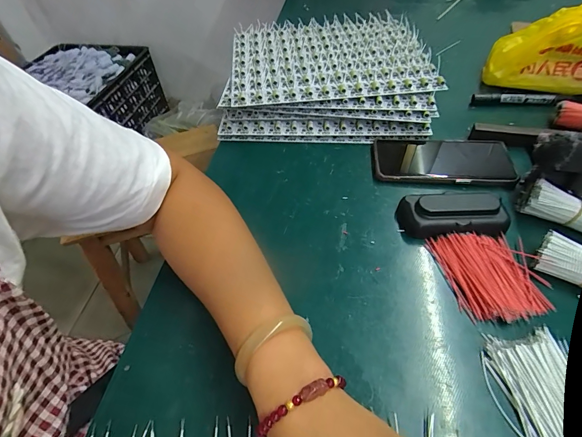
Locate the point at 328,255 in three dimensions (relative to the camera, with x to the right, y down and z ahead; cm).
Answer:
(3.9, 3.9, 35.1)

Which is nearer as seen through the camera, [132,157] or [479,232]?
[132,157]

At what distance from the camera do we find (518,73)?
19.76 inches

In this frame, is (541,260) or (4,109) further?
(541,260)

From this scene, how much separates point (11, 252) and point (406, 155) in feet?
1.540

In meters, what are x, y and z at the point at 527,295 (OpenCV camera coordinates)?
(0.215, 0.070, 0.308)

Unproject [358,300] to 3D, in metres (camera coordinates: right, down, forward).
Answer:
(0.063, 0.077, 0.318)

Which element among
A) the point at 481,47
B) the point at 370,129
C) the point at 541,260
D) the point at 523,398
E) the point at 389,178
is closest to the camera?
the point at 523,398

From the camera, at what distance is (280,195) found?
0.409 m

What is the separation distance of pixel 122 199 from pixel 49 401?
6.27 inches

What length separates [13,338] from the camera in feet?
0.677

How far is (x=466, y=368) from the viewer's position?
0.901 ft

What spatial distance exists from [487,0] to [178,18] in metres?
1.120

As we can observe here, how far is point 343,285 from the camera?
1.080 ft

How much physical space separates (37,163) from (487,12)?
974mm

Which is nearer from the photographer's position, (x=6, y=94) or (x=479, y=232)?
(x=6, y=94)

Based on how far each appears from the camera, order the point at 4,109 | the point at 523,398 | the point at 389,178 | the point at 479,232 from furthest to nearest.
the point at 389,178 → the point at 479,232 → the point at 523,398 → the point at 4,109

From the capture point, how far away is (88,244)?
2.280 ft

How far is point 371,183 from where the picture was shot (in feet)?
1.374

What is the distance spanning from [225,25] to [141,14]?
0.418m

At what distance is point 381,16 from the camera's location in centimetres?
60.7

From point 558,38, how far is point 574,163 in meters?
0.241

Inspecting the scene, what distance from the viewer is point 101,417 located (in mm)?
255
